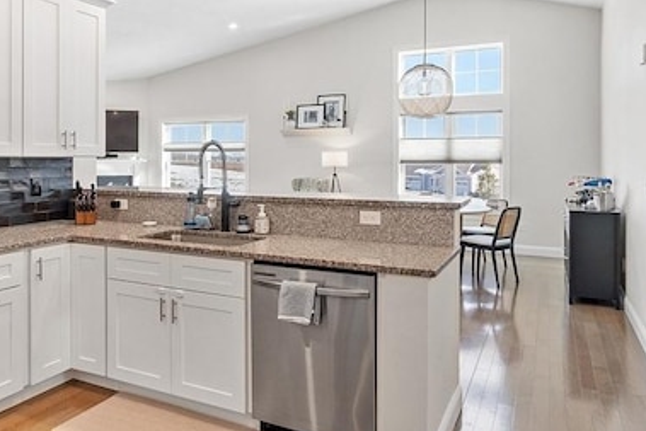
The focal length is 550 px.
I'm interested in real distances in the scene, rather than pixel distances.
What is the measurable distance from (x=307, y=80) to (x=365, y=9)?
4.83 ft

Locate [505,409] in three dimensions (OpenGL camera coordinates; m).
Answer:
(0.97, -1.04, -3.27)

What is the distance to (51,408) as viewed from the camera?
303 cm

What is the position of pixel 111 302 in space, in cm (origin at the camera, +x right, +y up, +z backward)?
(-120, -49, -309)

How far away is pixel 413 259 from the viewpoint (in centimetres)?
258

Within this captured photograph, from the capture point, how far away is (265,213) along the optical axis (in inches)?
130

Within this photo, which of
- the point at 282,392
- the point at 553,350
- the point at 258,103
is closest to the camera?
the point at 282,392

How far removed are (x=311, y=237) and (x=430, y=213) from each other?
693 millimetres

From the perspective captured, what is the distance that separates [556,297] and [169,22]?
5.69 metres

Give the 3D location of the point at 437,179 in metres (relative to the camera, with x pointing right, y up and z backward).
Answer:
(1.67, 0.56, -8.49)

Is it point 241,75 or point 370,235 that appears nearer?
point 370,235

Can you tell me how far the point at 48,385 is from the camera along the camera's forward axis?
126 inches

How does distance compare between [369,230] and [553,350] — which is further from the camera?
[553,350]

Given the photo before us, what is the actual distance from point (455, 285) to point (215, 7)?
5371 mm

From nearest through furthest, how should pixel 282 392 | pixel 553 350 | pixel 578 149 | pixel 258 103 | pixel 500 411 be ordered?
1. pixel 282 392
2. pixel 500 411
3. pixel 553 350
4. pixel 578 149
5. pixel 258 103

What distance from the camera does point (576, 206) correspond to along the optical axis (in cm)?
581

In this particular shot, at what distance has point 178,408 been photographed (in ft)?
10.0

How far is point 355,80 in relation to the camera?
28.7ft

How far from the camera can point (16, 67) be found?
3095 mm

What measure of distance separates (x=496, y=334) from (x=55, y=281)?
326 cm

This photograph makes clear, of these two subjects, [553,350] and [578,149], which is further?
[578,149]

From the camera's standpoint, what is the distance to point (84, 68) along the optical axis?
3608mm

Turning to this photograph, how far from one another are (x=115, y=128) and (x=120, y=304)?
6.69 metres
